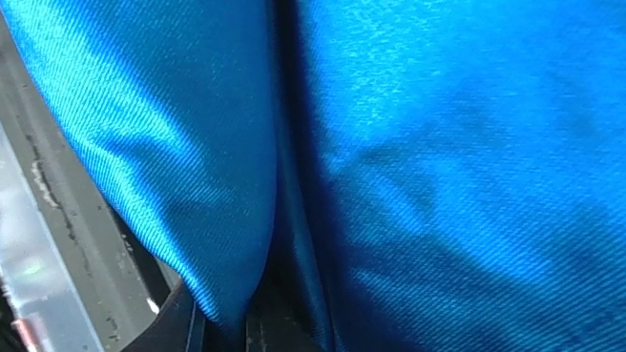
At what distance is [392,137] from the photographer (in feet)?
0.331

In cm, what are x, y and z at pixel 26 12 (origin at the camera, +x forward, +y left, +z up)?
(9.8, 4.8, 2.7)

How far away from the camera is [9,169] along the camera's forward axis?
390 millimetres

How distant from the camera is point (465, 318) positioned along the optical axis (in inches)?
3.99

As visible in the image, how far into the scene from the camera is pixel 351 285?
116mm

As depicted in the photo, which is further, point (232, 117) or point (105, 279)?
point (105, 279)

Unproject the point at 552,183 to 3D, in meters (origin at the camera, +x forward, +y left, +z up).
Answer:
(0.084, -0.030, -0.001)

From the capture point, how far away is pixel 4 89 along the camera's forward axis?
31.5 centimetres

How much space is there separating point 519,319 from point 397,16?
48mm

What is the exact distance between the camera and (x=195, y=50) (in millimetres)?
100

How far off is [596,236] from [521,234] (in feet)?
0.034

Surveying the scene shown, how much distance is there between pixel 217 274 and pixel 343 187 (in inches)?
1.07

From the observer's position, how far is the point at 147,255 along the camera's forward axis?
0.805 ft

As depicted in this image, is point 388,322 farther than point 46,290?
No

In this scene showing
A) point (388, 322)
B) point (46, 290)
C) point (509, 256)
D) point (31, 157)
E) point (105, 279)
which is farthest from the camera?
point (46, 290)

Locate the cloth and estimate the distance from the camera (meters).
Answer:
[511,133], 0.086 meters

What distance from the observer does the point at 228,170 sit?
10.6cm

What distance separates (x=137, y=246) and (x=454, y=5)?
0.190 metres
